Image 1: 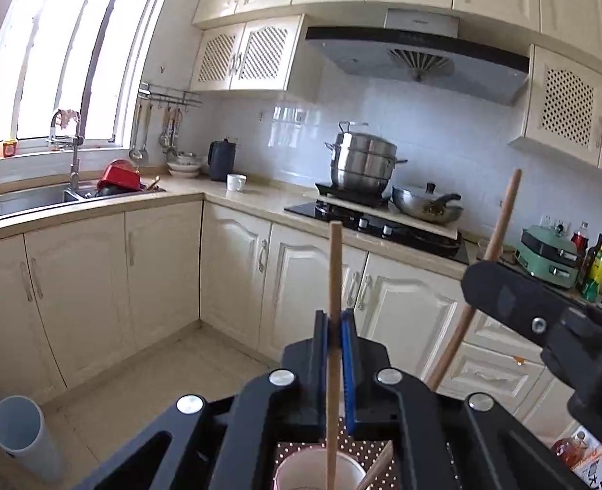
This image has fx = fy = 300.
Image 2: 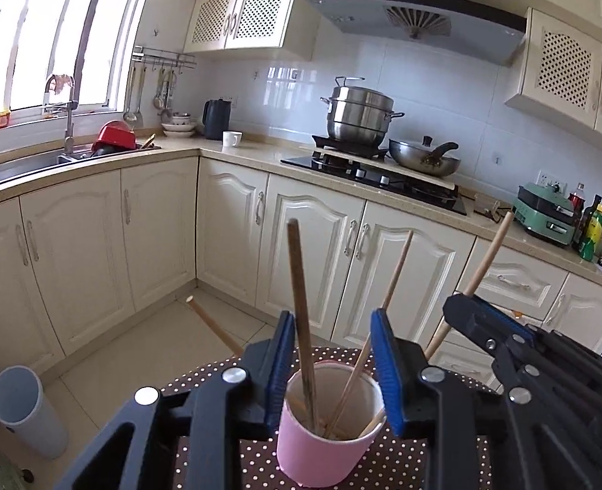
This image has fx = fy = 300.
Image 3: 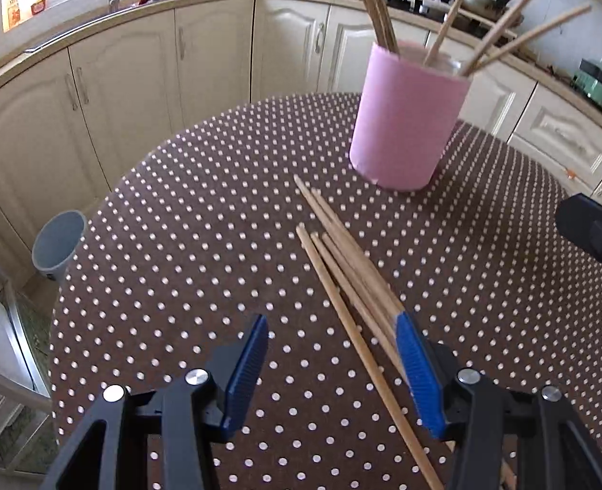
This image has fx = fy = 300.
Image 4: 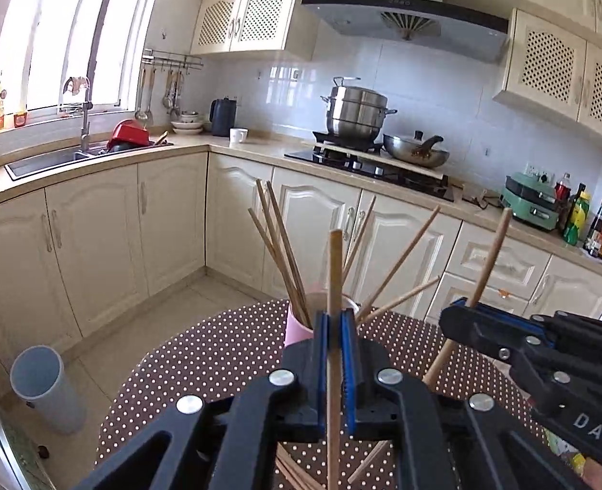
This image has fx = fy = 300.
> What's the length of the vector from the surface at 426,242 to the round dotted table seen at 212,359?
94 centimeters
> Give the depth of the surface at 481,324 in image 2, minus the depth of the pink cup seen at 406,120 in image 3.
-7 centimeters
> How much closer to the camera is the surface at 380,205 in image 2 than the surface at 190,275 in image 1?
42 centimeters
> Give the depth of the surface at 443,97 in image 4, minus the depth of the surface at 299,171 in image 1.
-43 centimeters
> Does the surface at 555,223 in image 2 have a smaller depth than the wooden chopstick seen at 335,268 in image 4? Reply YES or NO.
NO
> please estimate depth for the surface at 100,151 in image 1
128 centimeters
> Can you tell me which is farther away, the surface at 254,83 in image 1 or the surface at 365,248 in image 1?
the surface at 254,83 in image 1
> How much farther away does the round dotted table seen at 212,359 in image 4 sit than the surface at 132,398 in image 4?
8 centimeters
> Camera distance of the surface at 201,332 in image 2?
129 centimeters
